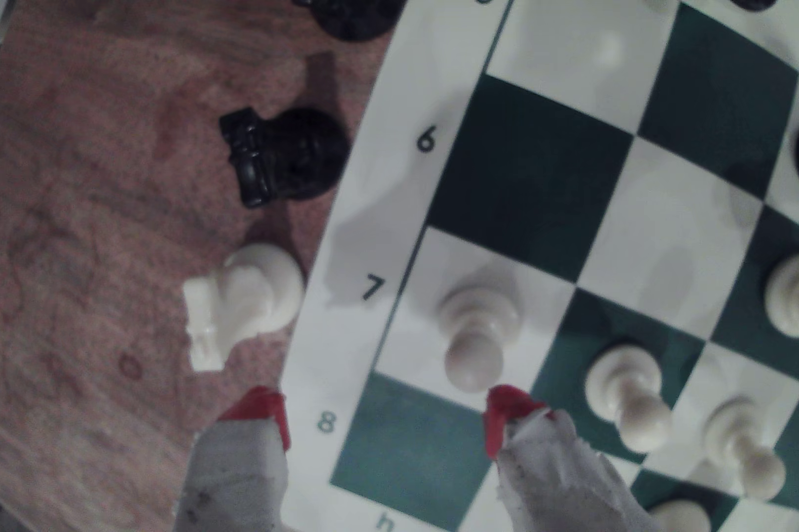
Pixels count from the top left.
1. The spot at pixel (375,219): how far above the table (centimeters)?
Its height is 0.0 cm.
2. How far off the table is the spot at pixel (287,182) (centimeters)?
It's 2.3 cm up.
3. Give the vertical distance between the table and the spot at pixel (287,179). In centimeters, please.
Its height is 2.3 cm.
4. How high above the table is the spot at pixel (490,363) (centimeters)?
It's 2.9 cm up.
